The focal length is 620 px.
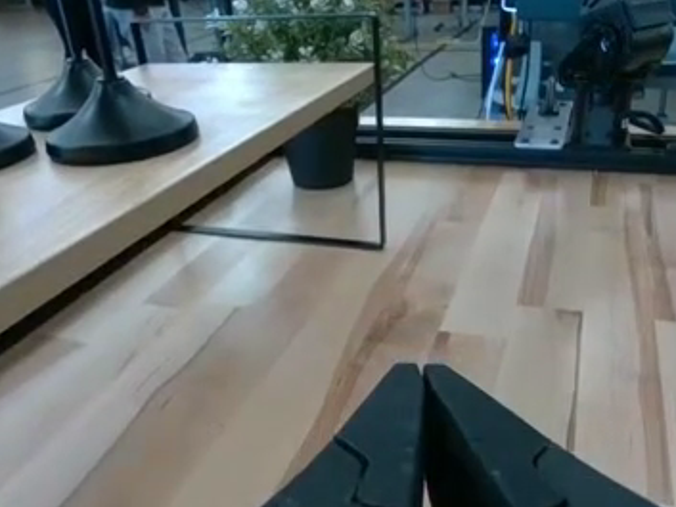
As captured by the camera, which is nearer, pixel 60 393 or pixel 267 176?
pixel 60 393

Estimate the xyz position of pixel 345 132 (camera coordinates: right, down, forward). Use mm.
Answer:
(8, -122, 636)

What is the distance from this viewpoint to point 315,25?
0.538m

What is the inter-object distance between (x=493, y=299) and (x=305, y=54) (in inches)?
10.55

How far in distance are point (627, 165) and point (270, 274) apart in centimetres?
38.3

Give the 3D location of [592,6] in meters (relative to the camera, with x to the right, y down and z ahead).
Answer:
(0.241, -0.233, 0.584)

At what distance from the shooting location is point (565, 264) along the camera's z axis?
0.460 m

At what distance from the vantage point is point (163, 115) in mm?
291

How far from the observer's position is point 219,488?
0.293 m

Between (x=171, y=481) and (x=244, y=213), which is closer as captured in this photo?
(x=171, y=481)

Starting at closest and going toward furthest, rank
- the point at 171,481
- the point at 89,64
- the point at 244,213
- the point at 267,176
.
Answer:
1. the point at 171,481
2. the point at 89,64
3. the point at 244,213
4. the point at 267,176

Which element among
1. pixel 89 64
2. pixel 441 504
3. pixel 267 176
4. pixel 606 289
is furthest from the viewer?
pixel 267 176

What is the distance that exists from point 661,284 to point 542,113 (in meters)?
0.351

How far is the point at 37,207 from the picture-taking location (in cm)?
23.1

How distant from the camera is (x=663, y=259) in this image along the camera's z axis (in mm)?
457

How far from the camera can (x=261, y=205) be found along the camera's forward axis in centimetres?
61.9

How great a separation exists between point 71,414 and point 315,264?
8.27 inches

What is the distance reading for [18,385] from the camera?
1.247ft

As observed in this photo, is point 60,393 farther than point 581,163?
No

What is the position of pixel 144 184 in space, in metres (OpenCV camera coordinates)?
(-0.075, -0.027, 0.245)

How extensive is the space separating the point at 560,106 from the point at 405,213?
0.901 feet

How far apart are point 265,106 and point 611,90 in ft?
1.349

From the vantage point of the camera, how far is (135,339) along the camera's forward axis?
1.365 feet
